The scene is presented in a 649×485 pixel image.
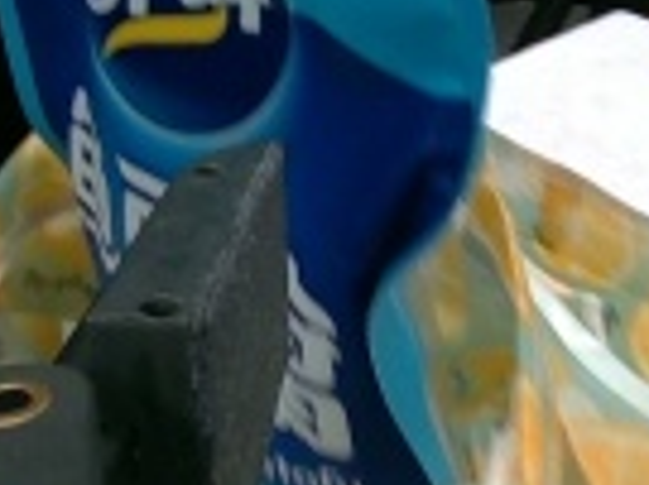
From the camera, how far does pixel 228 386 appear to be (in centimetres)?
7.9

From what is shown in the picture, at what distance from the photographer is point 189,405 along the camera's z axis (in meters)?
0.073

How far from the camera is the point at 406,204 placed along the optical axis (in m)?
0.153

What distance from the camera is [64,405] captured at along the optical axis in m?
0.069

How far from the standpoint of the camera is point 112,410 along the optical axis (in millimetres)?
73

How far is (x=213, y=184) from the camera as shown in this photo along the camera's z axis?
93 mm

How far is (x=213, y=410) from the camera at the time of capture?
0.075 meters

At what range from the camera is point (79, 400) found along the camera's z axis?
0.070 meters
